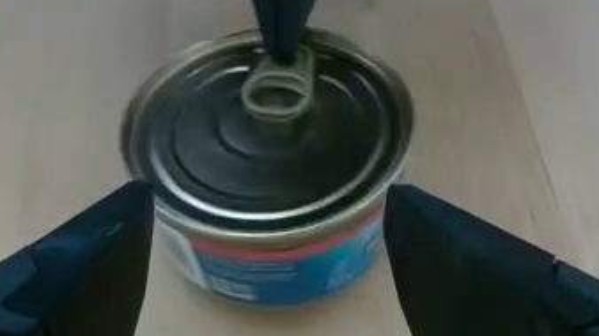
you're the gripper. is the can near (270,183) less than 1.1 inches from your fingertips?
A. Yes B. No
B
